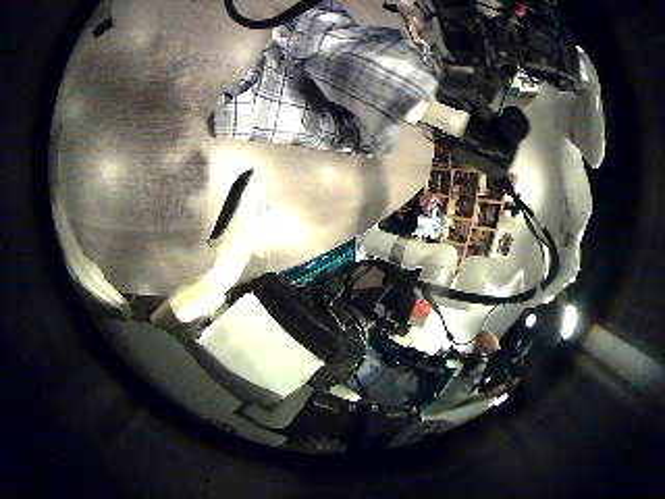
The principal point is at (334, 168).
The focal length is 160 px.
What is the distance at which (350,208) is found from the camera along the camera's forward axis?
342 mm

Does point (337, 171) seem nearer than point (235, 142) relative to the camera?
No

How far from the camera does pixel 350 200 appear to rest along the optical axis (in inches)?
13.37

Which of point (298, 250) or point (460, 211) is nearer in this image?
point (298, 250)

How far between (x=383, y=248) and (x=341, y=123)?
423 mm

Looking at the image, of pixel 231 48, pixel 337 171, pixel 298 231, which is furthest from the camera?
pixel 337 171

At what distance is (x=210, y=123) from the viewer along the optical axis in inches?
5.94

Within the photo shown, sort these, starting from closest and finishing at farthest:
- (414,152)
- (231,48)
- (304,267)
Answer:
(231,48)
(304,267)
(414,152)

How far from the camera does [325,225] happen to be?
29.3 centimetres

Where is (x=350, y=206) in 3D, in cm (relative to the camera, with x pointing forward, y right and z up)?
(34.1, 3.3, -8.5)

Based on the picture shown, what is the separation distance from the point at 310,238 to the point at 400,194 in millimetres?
386

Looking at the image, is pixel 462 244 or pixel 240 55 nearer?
pixel 240 55

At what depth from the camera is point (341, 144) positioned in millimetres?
249

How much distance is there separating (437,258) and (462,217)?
2100mm

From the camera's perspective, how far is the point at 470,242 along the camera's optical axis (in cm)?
165.2

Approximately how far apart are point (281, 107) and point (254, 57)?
105mm

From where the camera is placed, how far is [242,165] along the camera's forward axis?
184mm

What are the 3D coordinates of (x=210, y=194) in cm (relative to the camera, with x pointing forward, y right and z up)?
(15.6, -14.9, -3.1)

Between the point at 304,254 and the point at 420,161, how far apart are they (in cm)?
66.4

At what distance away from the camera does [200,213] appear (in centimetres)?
14.7

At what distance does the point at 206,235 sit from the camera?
15.1 centimetres

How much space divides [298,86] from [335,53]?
65 mm

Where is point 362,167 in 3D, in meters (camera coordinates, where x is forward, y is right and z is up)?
(0.363, 0.064, 0.002)
